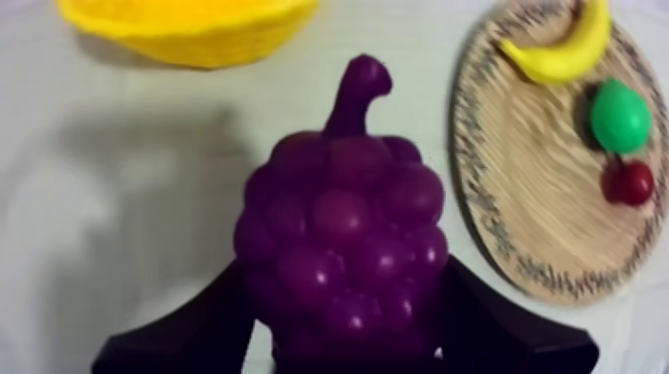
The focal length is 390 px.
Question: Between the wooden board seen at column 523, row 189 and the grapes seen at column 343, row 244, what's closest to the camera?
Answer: The grapes.

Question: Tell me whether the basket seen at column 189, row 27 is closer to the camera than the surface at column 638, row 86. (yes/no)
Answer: Yes.

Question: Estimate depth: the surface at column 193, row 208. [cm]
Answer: ~29.8 cm.

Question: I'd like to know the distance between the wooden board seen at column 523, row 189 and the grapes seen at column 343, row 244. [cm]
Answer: ~28.8 cm.

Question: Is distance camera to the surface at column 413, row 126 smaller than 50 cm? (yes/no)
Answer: Yes.

